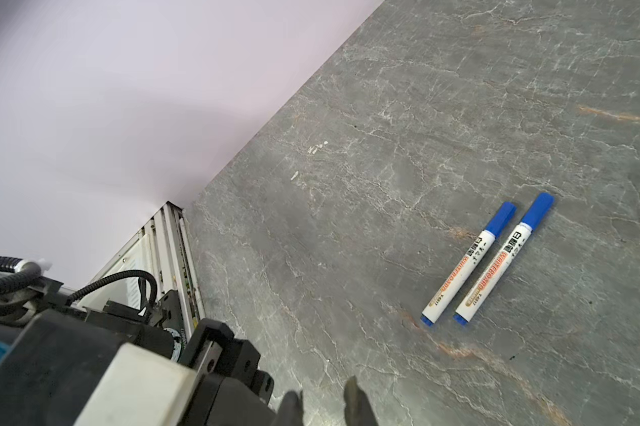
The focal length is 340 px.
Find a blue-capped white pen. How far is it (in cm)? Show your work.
Position in the image: (540, 208)
Endpoints: (458, 321), (550, 194)
Size in pixels = √((550 - 458)² + (321 - 194)²) = 157 px
Actual size ≈ 14.0 cm
Distance = focal length · actual size / size in pixels = 340 · 14.0 / 157 = 30.3 cm
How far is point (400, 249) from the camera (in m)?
0.387
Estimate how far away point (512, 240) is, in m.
0.316
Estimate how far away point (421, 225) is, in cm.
38.7
